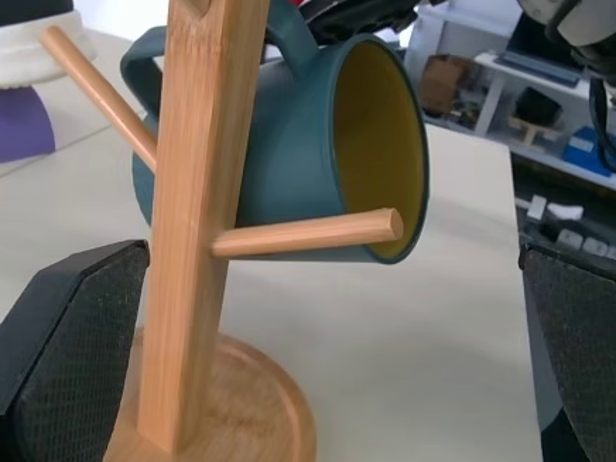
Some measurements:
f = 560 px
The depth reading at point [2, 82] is 38.7 cm.
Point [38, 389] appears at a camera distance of 6.2 cm.
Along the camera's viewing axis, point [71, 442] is 6.9 cm out.
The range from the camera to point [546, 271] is 9.8 cm.
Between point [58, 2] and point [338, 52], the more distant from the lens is point [58, 2].
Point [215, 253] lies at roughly 18.1 cm from the camera.
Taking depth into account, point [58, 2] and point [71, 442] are 42.5 cm apart.
